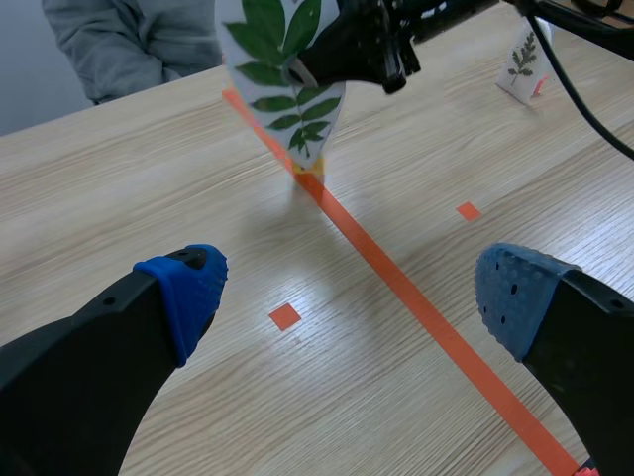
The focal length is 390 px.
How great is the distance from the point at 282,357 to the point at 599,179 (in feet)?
1.299

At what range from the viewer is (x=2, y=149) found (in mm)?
454

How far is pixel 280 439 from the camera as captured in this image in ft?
0.902

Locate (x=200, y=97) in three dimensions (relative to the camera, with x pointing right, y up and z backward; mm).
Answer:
(-159, 198, -515)

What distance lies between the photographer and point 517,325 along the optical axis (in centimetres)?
10.1

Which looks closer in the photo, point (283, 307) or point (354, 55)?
point (354, 55)

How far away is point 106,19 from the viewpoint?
66.0 centimetres

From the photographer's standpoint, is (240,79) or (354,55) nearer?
(354,55)

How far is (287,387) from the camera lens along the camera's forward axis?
0.296 m

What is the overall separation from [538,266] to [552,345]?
0.019 m

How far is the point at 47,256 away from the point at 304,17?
1.040 ft

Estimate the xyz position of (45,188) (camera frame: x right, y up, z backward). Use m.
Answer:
(-0.298, 0.063, -0.417)

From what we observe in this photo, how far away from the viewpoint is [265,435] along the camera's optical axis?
277mm

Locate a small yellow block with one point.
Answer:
(315, 170)

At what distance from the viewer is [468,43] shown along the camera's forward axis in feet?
1.983

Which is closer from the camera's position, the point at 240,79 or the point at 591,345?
the point at 591,345

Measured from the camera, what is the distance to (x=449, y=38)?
24.12 inches

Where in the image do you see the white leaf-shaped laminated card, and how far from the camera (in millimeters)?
[282, 70], 284 millimeters

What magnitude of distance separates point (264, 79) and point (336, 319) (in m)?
0.199
